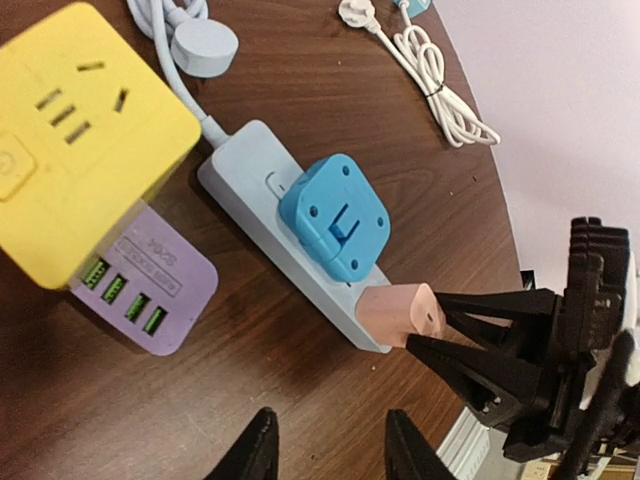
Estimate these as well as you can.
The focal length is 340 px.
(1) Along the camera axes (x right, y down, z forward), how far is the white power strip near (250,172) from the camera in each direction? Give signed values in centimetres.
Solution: [-4.0, -4.0, 16.8]
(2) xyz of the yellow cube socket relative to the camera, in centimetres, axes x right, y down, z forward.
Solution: [-5.5, -2.8, 6.4]
